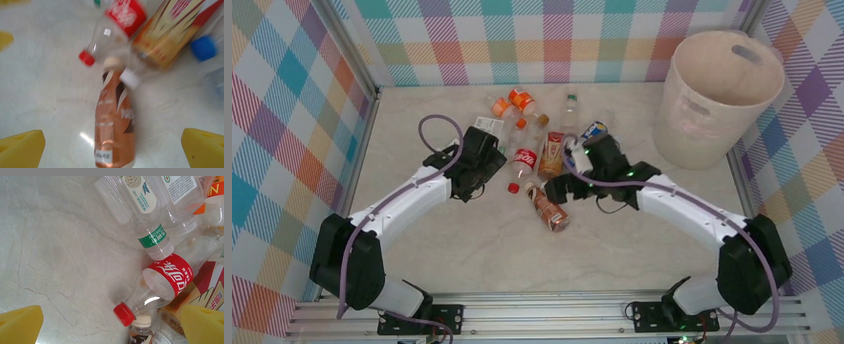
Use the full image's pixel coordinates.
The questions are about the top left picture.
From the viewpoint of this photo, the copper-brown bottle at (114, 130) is 7 inches away.
